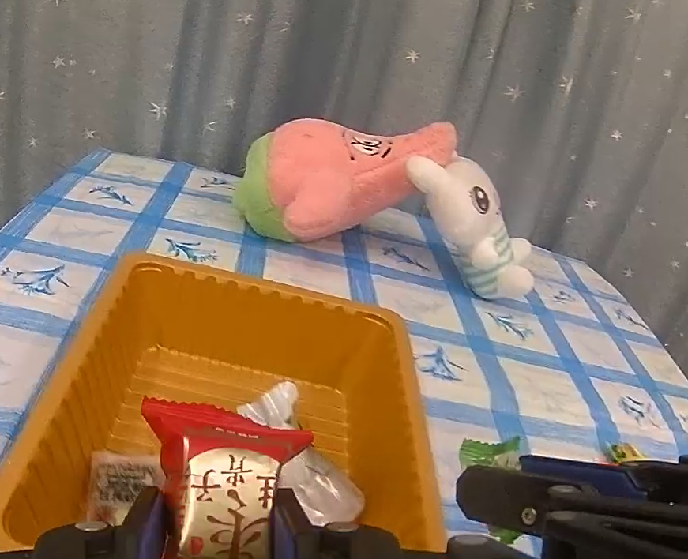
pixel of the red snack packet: (x=227, y=520)
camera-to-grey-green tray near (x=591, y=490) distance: no grey-green tray visible
